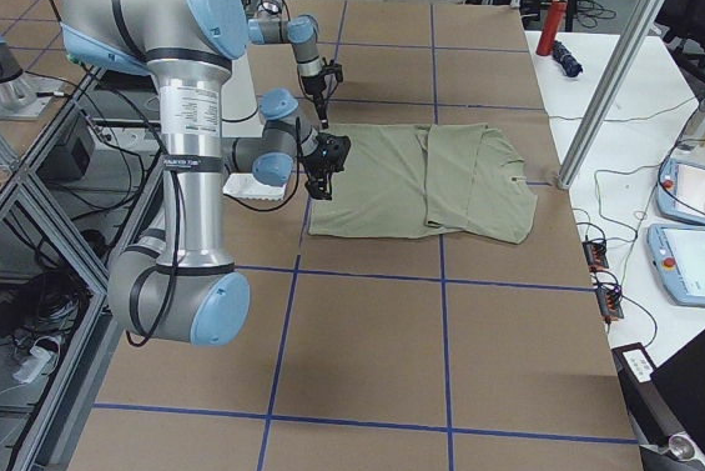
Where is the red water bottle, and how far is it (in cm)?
(553, 25), 197.2 cm
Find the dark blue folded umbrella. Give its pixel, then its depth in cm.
(563, 56), 201.9 cm
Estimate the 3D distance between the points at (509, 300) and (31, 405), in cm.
180.7
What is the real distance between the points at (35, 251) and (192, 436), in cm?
174.5
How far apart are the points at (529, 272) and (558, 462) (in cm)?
50.2
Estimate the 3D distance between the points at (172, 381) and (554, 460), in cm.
86.1
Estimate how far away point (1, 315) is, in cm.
198.8
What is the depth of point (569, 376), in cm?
107.8
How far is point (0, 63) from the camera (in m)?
1.555
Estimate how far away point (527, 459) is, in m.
0.971
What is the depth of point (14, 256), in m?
2.187
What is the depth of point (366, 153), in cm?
153.4
